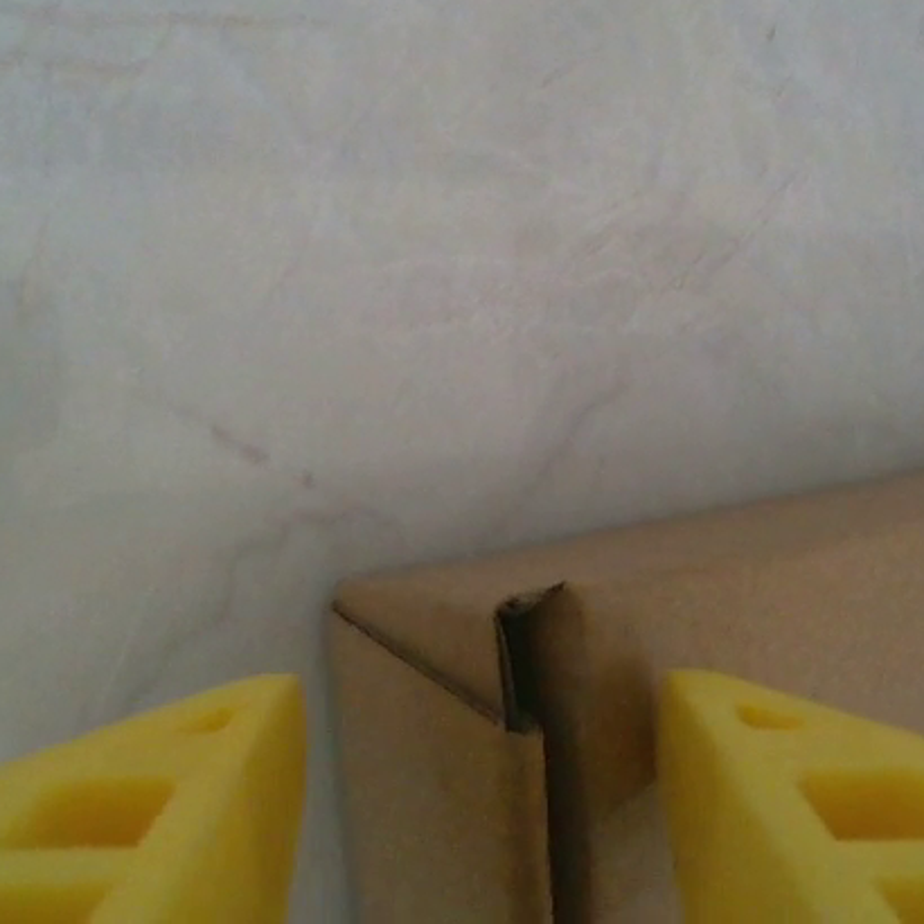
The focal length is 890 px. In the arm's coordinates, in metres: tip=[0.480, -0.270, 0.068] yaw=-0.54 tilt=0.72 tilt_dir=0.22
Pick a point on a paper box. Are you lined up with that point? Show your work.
Paper box: pixel (848, 587)
Spot straight below the gripper: (481, 720)
Offset right in the picture ≈ 0.049 m
Offset up in the picture ≈ 0.010 m
Picture right, in the arm's axes = (cos(yaw), sin(yaw)) = (cos(-0.54), sin(-0.54)) = (0.858, -0.514)
Picture up, in the arm's axes = (-sin(yaw), cos(yaw)) = (0.514, 0.858)
Move = offset right × picture right + offset up × picture up = 0.049 × (0.858, -0.514) + 0.010 × (0.514, 0.858) = (0.047, -0.017) m
Goal = tip + move = (0.480, -0.270) + (0.047, -0.017) = (0.527, -0.287) m
Distance to move = √(0.047² + (-0.017)²) = 0.050 m
Lined up (within 0.02 m)? 0.050 ≥ 0.02, so no
